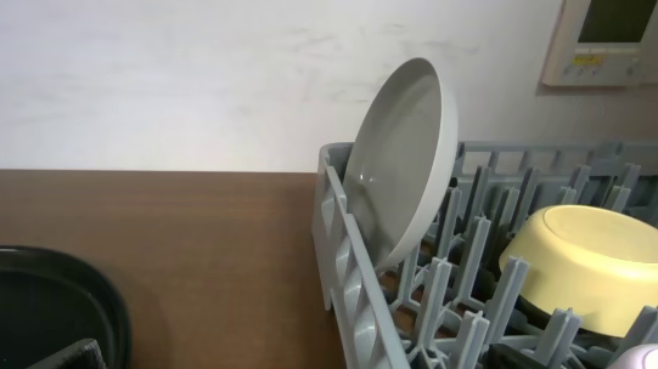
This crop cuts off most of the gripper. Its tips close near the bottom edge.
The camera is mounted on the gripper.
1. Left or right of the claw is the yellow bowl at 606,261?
right
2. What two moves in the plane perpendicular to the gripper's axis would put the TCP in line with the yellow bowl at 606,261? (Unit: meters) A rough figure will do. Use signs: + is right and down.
(0.21, 0.06)
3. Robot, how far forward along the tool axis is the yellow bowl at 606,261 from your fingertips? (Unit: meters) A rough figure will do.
0.15
